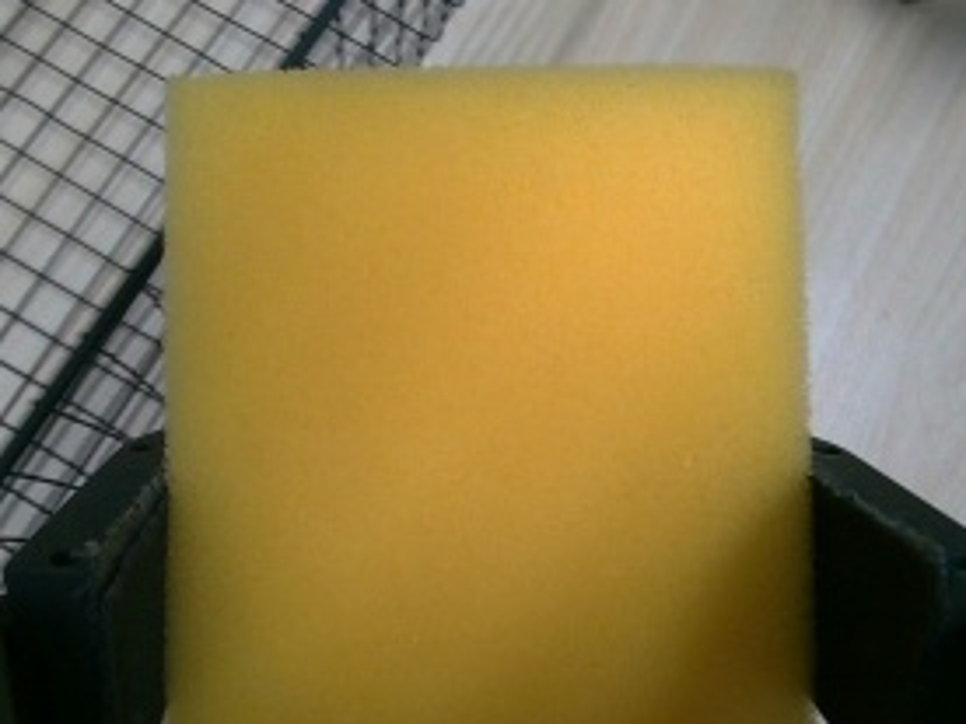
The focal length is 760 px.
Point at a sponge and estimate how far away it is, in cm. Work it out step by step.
Pixel: (488, 456)
Endpoints: (169, 454), (806, 454)
Size in pixels = 806 - 169 = 637 px
Actual size: about 6.7 cm
Depth = focal length * actual size / size in pixels = 760 * 6.7 / 637 = 8.0 cm
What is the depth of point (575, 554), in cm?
7.6
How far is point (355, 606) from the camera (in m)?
0.077
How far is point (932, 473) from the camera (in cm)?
21.3
